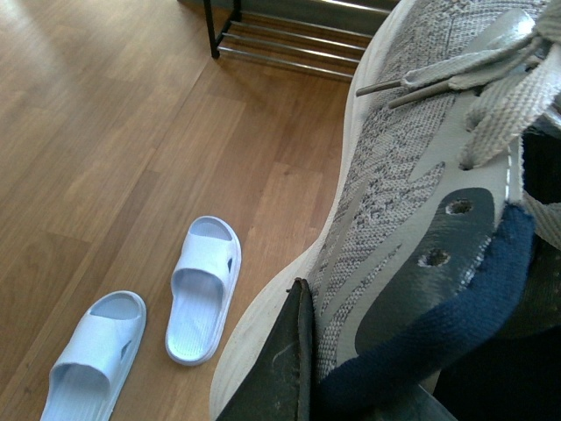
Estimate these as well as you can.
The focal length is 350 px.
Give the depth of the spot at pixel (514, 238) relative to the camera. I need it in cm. Looks like 6.1cm.
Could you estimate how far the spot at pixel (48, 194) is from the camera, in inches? About 27.2in from the camera.
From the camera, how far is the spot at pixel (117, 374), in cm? Roughly 50.5cm.
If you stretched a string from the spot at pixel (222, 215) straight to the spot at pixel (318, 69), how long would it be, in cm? Around 44.5cm, point to point.
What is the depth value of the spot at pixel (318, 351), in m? Maybe 0.073m.
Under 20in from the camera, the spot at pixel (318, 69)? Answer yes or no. No
